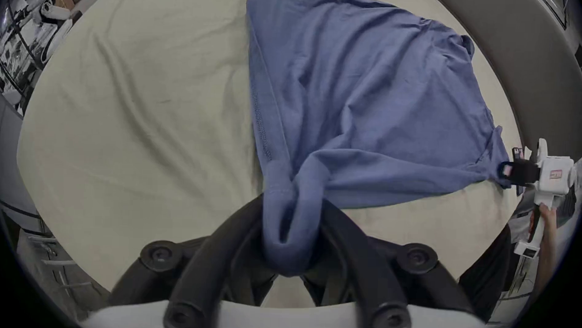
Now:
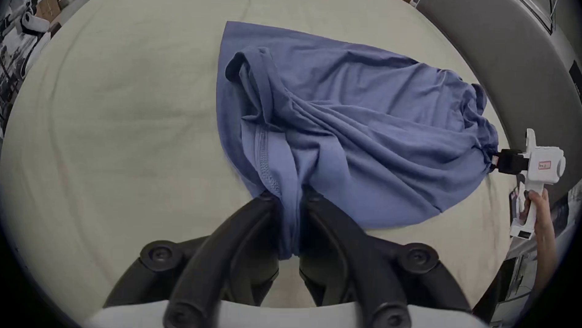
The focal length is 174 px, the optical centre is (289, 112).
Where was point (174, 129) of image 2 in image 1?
[223, 25]
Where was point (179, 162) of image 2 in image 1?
[226, 38]
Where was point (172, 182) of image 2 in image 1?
[220, 46]
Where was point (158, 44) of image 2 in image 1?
out of view
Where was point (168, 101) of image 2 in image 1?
[219, 15]
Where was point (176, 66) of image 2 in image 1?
[222, 1]
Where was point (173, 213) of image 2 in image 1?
[218, 60]
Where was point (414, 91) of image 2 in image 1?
[393, 22]
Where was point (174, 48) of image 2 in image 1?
out of view
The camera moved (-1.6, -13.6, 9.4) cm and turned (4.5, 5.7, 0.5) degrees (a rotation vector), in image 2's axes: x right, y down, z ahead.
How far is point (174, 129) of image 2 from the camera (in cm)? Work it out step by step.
Match in image 1: (223, 25)
Lens distortion: too large to triangulate
Depth by eye ≈ 15.0 cm
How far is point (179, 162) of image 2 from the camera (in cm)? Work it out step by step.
Match in image 1: (226, 38)
Lens distortion: too large to triangulate
Depth by eye ≈ 13.5 cm
